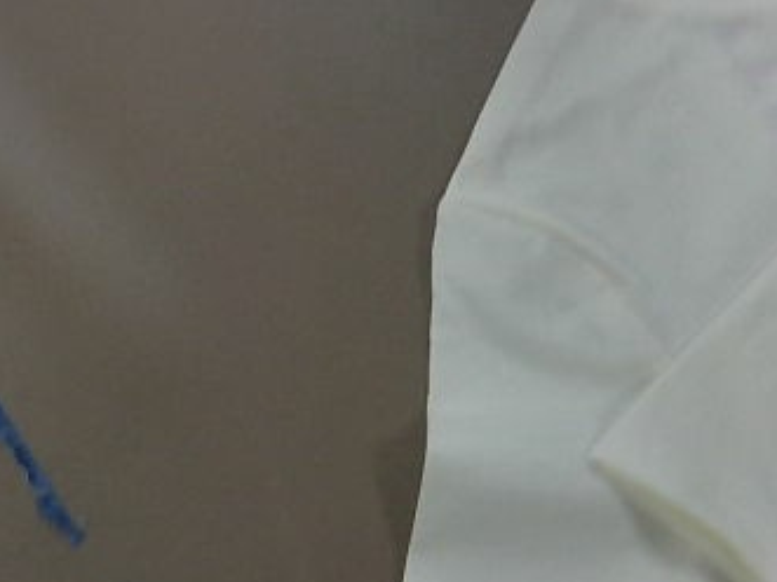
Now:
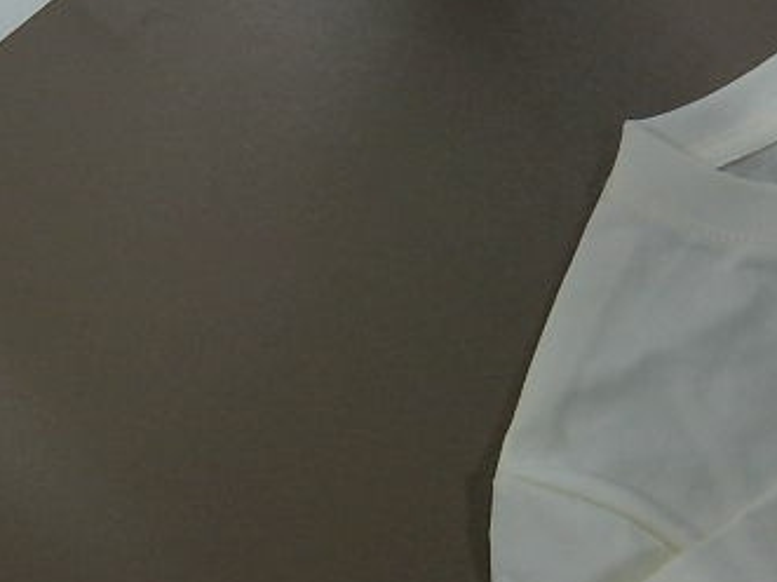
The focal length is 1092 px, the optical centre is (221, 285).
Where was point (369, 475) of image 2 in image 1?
[340, 211]
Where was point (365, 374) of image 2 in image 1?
[341, 133]
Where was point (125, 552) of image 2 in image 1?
[144, 278]
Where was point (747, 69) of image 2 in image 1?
out of view
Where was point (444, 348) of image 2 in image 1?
[408, 108]
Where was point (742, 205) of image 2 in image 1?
out of view
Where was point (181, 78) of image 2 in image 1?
out of view
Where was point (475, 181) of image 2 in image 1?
out of view
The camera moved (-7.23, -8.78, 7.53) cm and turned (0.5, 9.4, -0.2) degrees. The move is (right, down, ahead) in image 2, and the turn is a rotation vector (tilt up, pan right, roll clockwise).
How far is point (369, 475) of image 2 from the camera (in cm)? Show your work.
In image 1: (340, 211)
Lens distortion: small
Without the rotation = (340, 211) rotated by (-0.5, -9.4, 0.2) degrees = (161, 221)
Shift in y = 221 - 475 = -254 px
Pixels from centre = 221 - 285 = -64 px
Depth = (focal length * move down - pixels from centre * move ahead) / shift = (1092 * (-8.78) - (-64) * 7.53) / (-254) = (-9587.76 - (-481.92)) / (-254) = -9105.84 / (-254) = 35.8 cm
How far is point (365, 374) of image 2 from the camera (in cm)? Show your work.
In image 1: (341, 133)
Lens distortion: small
Without the rotation = (341, 133) rotated by (-0.5, -9.4, 0.2) degrees = (162, 143)
Shift in y = 143 - 374 = -231 px
Pixels from centre = 143 - 285 = -142 px
Depth = (focal length * move down - pixels from centre * move ahead) / shift = (1092 * (-8.78) - (-142) * 7.53) / (-231) = (-9587.76 - (-1069.26)) / (-231) = -8518.5 / (-231) = 36.9 cm
